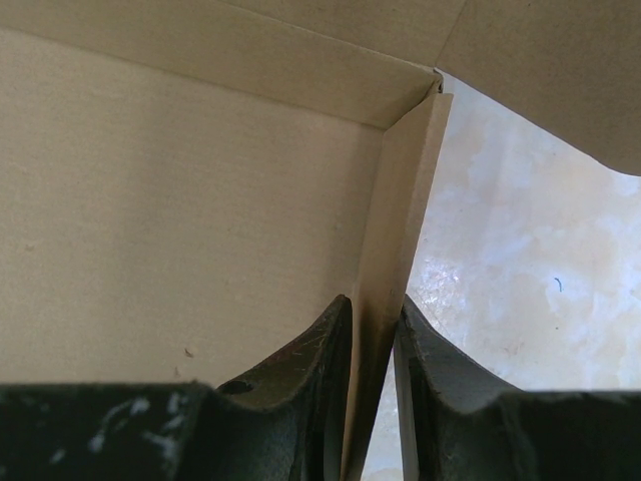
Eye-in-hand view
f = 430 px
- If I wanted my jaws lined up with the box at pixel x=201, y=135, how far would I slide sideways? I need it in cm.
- Left: 6.5 centimetres.
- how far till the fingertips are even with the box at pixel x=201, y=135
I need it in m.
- About 0.056 metres.
